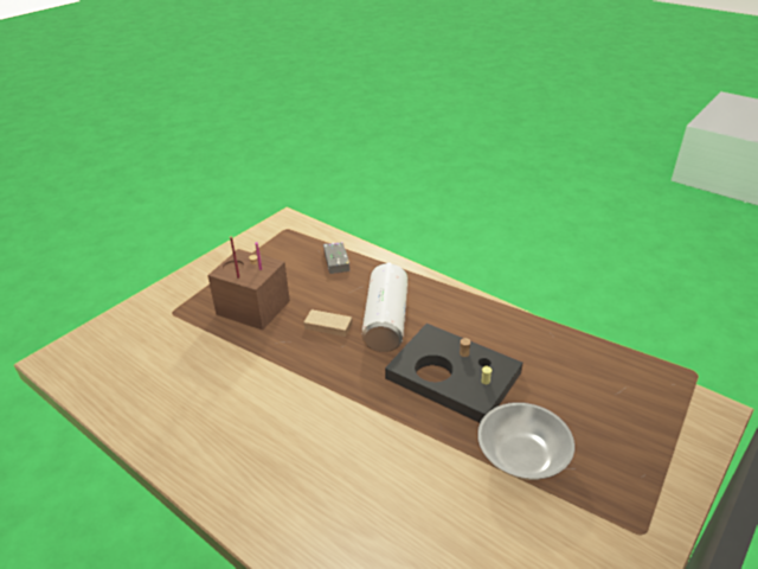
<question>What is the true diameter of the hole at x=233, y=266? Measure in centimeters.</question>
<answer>3.0</answer>
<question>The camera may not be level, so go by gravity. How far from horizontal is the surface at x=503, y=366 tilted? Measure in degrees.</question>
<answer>0</answer>
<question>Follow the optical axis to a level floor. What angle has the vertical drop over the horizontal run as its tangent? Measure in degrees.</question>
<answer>37</answer>
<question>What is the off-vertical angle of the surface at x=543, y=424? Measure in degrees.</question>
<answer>38</answer>
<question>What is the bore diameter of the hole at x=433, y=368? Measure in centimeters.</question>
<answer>4.8</answer>
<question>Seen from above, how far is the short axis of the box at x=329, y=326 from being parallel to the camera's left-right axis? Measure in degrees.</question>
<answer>72</answer>
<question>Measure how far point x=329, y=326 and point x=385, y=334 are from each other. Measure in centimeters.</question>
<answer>8.8</answer>
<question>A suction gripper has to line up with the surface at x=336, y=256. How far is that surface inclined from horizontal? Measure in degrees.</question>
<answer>0</answer>
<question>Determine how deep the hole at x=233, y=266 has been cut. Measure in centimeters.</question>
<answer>0.4</answer>
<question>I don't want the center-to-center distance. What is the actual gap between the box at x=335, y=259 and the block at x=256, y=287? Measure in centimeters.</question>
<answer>8.4</answer>
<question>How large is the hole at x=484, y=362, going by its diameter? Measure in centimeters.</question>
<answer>1.7</answer>
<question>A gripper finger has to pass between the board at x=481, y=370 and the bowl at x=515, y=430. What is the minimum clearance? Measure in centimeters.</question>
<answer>0.8</answer>
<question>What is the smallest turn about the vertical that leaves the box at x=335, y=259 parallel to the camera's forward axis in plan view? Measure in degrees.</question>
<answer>11</answer>
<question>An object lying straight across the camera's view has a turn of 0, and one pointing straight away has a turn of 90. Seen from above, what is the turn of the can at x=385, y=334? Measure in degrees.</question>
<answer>85</answer>
